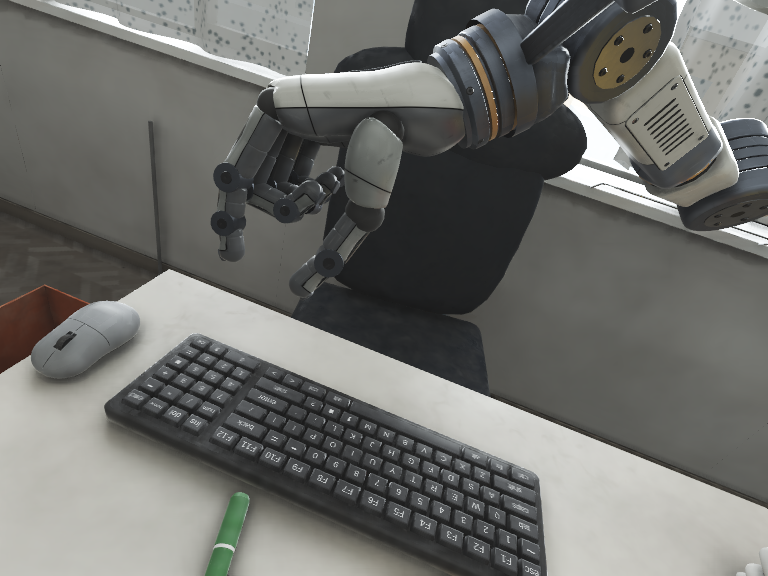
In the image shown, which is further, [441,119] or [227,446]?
[227,446]

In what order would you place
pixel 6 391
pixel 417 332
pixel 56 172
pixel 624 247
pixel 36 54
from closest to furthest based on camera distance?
pixel 6 391 < pixel 417 332 < pixel 624 247 < pixel 36 54 < pixel 56 172

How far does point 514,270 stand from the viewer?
1.282m

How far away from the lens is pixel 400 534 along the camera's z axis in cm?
35.5

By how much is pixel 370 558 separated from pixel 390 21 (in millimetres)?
1157

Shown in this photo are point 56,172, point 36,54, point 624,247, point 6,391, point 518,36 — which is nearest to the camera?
point 518,36

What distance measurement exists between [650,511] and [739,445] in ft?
4.260

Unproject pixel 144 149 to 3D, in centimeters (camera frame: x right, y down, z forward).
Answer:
(-85.8, -49.6, 144.5)

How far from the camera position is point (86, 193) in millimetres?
1624

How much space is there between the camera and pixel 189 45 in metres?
1.271

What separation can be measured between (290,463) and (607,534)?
34.2 centimetres

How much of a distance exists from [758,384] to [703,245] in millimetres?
523

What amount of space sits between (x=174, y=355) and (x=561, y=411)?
142.9 cm

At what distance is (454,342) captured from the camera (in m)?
1.006

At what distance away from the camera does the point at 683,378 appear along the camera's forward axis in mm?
1302

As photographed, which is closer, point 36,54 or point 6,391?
point 6,391

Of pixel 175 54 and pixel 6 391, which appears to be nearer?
pixel 6 391

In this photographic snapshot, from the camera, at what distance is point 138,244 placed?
1.683 m

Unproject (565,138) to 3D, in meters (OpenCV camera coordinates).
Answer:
(0.358, -0.295, 0.796)

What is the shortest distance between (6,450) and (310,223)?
3.673 feet

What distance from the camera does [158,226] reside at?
1.562 metres

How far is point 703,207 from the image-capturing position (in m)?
0.359

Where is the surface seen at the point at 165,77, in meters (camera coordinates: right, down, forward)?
(-0.699, -0.673, 1.290)
